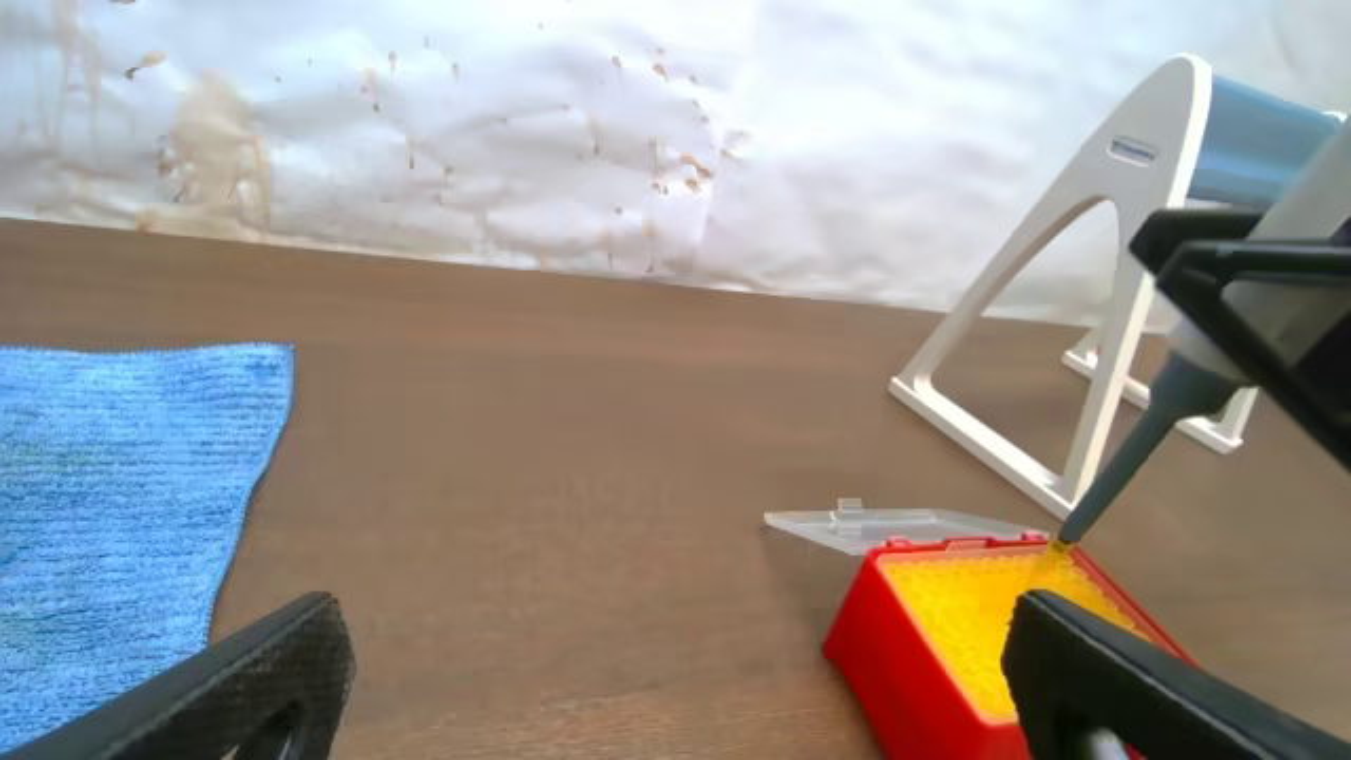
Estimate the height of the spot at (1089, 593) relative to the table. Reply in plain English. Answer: The spot at (1089, 593) is 58 millimeters above the table.
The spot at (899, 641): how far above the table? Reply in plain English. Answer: The spot at (899, 641) is 49 millimeters above the table.
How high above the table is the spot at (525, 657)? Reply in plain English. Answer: Relative to the table, the height of the spot at (525, 657) is 0 millimeters.
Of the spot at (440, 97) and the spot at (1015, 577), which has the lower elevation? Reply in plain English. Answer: The one that's lower is the spot at (1015, 577).
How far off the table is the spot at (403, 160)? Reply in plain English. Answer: Measured up from the table, the spot at (403, 160) is at 75 millimeters.
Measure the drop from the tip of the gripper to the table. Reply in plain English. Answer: To bring its tips level with the table, the hand must descend 167 millimeters.
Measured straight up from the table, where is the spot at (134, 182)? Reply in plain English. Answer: Relative to the table, the height of the spot at (134, 182) is 33 millimeters.
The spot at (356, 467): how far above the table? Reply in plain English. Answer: Relative to the table, the height of the spot at (356, 467) is 0 millimeters.
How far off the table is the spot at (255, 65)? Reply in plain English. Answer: Measured up from the table, the spot at (255, 65) is at 126 millimeters.
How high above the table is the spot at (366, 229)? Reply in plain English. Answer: The spot at (366, 229) is 17 millimeters above the table.
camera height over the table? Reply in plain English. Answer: The lens's height over the table is 245 millimeters.
